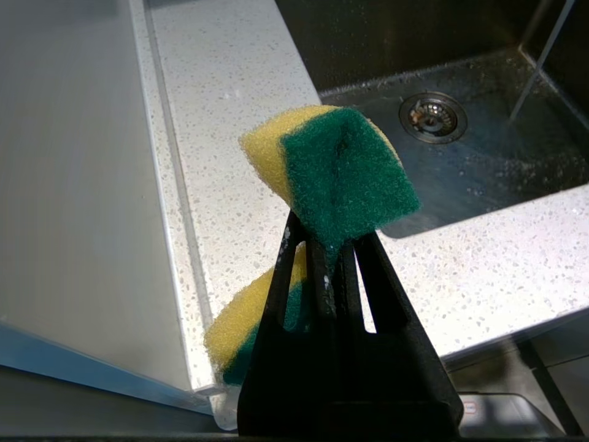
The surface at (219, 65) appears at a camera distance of 42 cm.
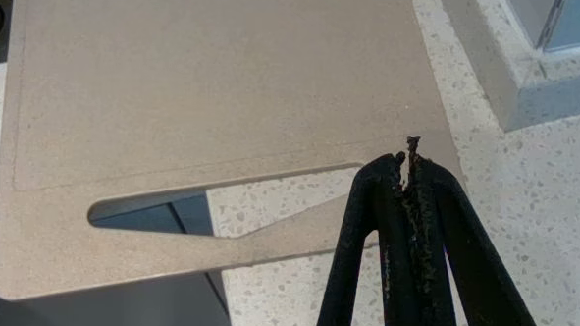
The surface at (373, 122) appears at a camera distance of 35 cm.
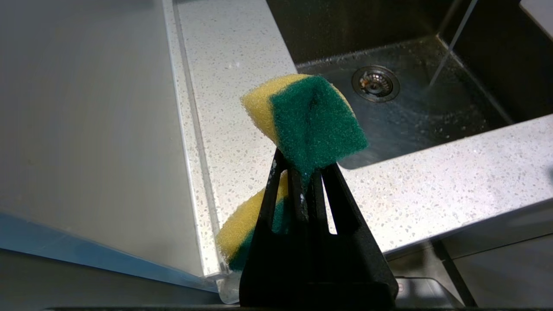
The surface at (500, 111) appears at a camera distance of 62 cm.
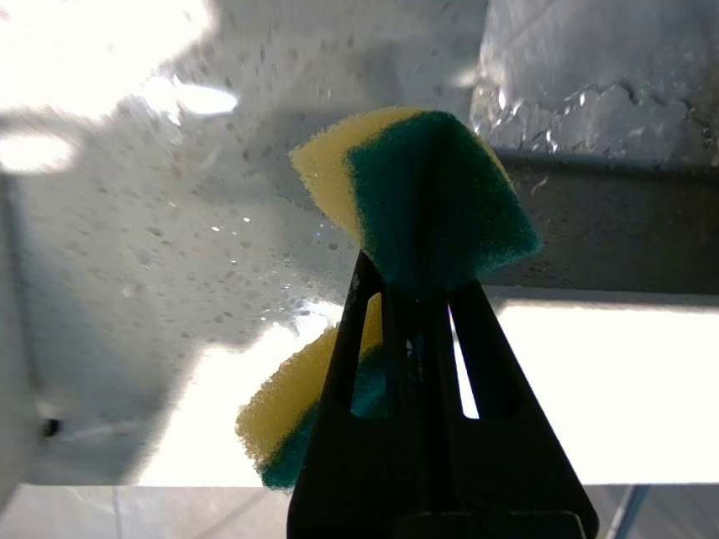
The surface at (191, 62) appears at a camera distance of 18 cm.
